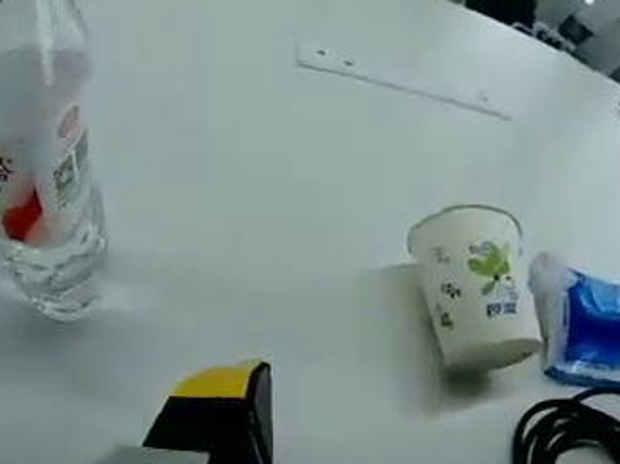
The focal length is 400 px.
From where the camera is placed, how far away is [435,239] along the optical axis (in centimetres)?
21.3

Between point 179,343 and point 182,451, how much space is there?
0.117m

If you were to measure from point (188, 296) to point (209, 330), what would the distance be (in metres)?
0.022

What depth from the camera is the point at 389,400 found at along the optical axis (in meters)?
0.193

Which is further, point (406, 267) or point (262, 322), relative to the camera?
point (406, 267)

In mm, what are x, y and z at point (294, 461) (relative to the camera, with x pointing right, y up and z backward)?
(-15, -103, -164)

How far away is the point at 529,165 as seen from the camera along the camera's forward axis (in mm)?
397

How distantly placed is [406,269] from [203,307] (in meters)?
0.131

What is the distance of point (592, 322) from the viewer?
225 millimetres

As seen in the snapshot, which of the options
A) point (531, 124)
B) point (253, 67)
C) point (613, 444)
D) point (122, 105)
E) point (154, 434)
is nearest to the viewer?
point (154, 434)

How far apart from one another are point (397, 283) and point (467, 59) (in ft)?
1.635

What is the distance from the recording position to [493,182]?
354 mm

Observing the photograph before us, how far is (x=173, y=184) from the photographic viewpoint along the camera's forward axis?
25.5 cm

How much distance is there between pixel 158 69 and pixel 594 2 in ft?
10.860

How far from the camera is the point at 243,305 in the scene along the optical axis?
0.700 feet

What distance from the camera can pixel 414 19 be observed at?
64.5cm

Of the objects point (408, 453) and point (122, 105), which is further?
point (122, 105)

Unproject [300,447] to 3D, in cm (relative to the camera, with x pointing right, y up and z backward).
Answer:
(-1.2, -9.9, -16.9)

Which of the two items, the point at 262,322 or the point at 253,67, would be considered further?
the point at 253,67

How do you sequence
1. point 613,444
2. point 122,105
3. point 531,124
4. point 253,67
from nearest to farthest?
point 613,444 < point 122,105 < point 253,67 < point 531,124

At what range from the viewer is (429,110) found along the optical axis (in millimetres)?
415

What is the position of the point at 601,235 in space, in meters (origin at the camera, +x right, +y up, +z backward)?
(0.305, -0.009, -0.344)

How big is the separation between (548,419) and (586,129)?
58.2 centimetres
